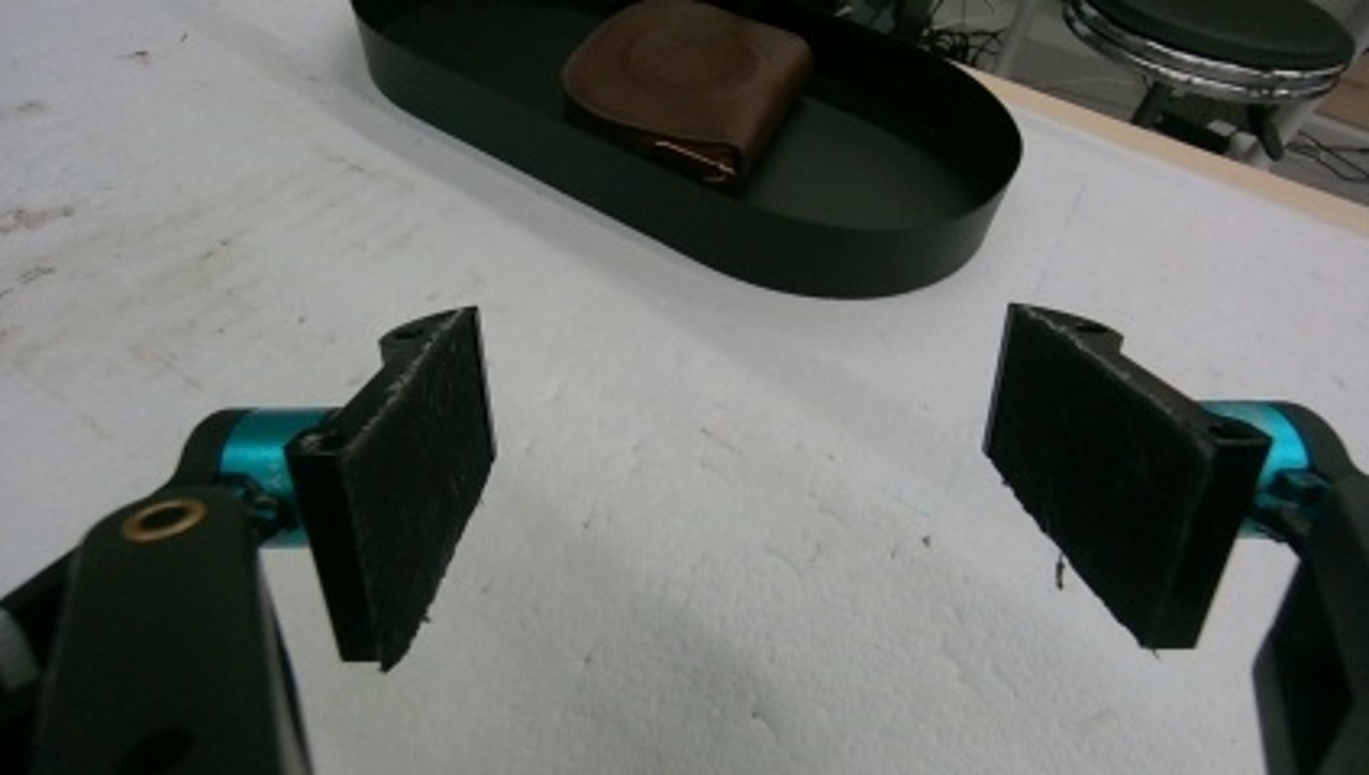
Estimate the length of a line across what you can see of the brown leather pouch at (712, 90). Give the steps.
Real span ≈ 8.5 cm
Endpoints: (592, 36), (781, 121)
Span in the image = √((781 − 592)² + (121 − 36)²) = 207 px
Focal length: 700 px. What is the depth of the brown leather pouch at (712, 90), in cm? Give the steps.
Distance from the camera = focal length × real span / span in the image = 700 × 8.5 / 207 = 28.7 cm
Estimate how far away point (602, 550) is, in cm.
17.0
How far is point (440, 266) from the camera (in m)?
0.230
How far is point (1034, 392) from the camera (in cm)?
10.0
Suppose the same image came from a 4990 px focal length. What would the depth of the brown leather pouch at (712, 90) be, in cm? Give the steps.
Distance from the camera = focal length × real span / span in the image = 4990 × 8.5 / 207 = 204.9 cm
